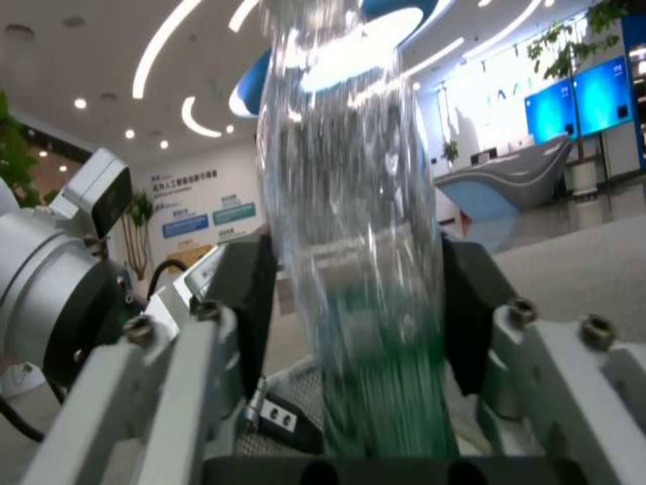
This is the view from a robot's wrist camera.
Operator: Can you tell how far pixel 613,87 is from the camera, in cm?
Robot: 552.7
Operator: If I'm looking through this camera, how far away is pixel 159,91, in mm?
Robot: 4798
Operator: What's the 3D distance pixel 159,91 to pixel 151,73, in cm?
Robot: 41.8
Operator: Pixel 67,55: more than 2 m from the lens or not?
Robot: Yes
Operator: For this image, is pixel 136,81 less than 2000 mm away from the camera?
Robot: No
